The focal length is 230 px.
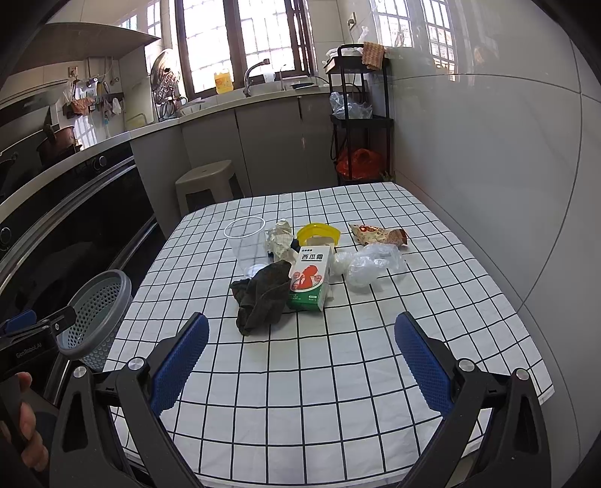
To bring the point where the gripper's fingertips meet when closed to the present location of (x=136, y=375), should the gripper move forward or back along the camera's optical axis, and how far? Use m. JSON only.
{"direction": "back", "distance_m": 0.073}

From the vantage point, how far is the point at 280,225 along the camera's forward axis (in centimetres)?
39.7

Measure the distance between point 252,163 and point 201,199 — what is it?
1.311ft

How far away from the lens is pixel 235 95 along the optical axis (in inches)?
55.70

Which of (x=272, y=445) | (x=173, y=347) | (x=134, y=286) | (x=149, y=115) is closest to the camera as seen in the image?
(x=173, y=347)

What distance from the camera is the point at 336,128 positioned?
1115 mm

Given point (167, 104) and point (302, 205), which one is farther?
point (167, 104)

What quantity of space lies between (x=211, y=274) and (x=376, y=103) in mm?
1048

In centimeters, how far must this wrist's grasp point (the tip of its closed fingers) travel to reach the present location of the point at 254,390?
17.2

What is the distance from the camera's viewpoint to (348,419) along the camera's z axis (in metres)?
0.197

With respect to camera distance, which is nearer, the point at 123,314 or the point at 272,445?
the point at 272,445

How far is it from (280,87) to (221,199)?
1040mm

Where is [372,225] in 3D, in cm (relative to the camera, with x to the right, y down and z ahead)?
(15.5, -6.7, 48.5)

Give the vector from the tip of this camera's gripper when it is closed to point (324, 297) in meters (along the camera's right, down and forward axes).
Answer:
(0.031, 0.023, 0.195)

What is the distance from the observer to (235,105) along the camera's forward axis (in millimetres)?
1026

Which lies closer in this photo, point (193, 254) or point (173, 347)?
point (173, 347)

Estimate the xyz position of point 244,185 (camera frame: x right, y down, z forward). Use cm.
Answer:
(-35.0, -43.1, 133.0)

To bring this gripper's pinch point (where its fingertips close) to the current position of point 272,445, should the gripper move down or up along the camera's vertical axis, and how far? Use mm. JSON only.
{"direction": "down", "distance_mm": 161}

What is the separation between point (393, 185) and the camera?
63.4cm

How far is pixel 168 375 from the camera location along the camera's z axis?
0.066m

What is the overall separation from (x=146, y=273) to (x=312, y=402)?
89.7 cm

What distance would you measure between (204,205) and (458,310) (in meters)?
1.098

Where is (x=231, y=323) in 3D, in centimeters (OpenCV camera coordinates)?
(-10.5, 10.0, 32.4)

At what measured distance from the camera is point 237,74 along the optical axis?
4.614 feet

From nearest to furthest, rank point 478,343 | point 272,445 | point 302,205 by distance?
1. point 272,445
2. point 478,343
3. point 302,205

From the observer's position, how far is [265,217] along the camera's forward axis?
1.868ft

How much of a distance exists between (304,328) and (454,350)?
0.681ft
